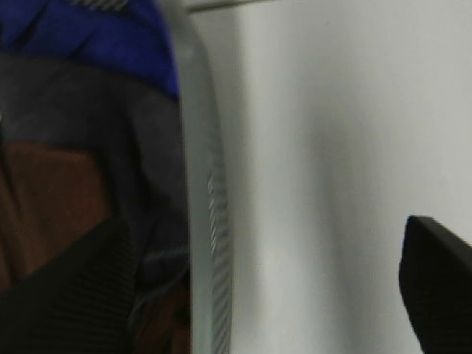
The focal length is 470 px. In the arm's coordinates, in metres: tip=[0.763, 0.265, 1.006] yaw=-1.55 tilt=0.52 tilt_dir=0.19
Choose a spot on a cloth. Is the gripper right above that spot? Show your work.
Cloth: at (25, 22)
Where the gripper would land: (292, 215)
Error right in the image ≈ -0.203 m
Error up in the image ≈ 0.145 m
Image right, in the arm's axes = (cos(yaw), sin(yaw)) = (cos(-1.55), sin(-1.55)) = (0.021, -1.000)
Image up, in the arm's axes = (-sin(yaw), cos(yaw)) = (1.000, 0.021)
Move = error right × image right + error up × image up = -0.203 × (0.021, -1.000) + 0.145 × (1.000, 0.021) = (0.141, 0.206) m
Target = tip + move = (0.763, 0.265) + (0.141, 0.206) = (0.904, 0.471) m
Length of the move = √(0.141² + 0.206²) = 0.250 m
Lined up (within 0.02 m)? 0.250 ≥ 0.02, so no
